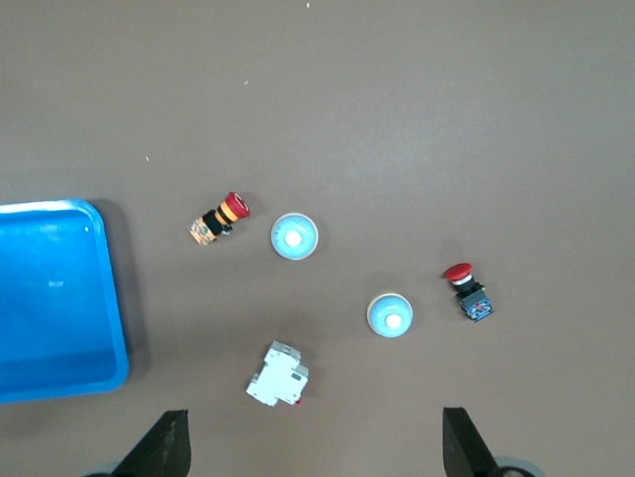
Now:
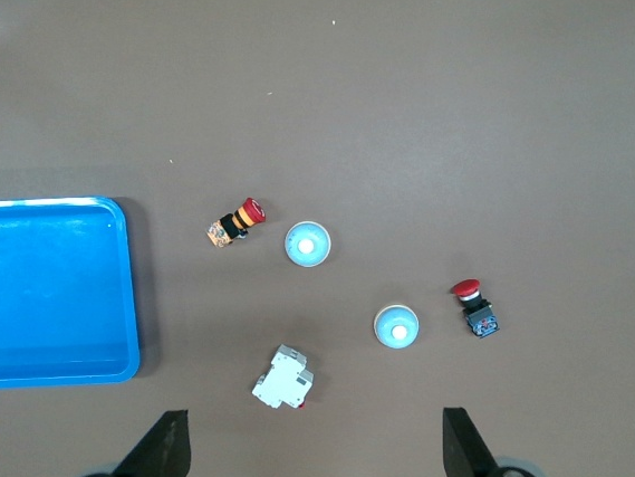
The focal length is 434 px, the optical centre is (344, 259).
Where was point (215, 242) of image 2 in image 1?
[199, 240]
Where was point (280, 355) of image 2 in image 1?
[273, 352]
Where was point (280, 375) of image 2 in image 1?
[274, 372]
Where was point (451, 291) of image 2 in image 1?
[443, 275]
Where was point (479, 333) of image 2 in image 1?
[473, 317]
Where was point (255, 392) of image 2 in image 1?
[249, 391]
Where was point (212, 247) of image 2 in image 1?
[196, 245]
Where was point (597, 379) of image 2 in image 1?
[593, 355]
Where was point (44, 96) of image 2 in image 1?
[6, 96]
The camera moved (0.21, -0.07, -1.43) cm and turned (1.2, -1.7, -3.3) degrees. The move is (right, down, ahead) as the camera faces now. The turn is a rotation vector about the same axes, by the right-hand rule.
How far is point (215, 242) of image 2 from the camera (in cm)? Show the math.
Same point in image 1: (199, 240)
Lens distortion: small
Corrected for the turn = (199, 240) rotated by (-1.2, 1.7, 3.3) degrees = (214, 241)
Disparity in x = 214 - 215 = -1 px, too small to triangulate
Depth by eye ≈ 58.9 cm
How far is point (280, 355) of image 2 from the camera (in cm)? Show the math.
Same point in image 1: (273, 352)
Lens distortion: small
Corrected for the turn = (273, 352) rotated by (-1.2, 1.7, 3.3) degrees = (280, 357)
Disparity in y = 357 - 355 = 2 px, too small to triangulate
Depth by eye ≈ 60.2 cm
